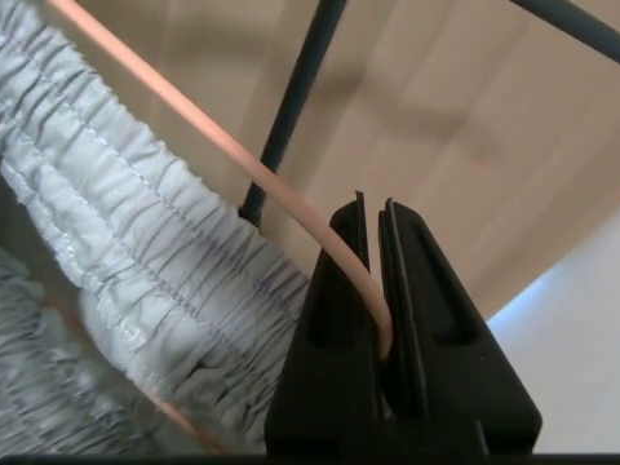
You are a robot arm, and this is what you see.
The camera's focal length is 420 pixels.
(1) Looking at this photo, is the spot at (292, 164) farther from the camera than the spot at (195, 47)?
Solution: Yep.
(2) I want the depth gap: how far behind the spot at (138, 26) is the spot at (380, 194)? A rough figure will do. Tell me briefly.
Solution: by 262mm
(3) Estimate the true distance between the spot at (292, 164) and the spot at (138, 26). A rough figure will do. Tell me briefly.
Solution: approx 307mm
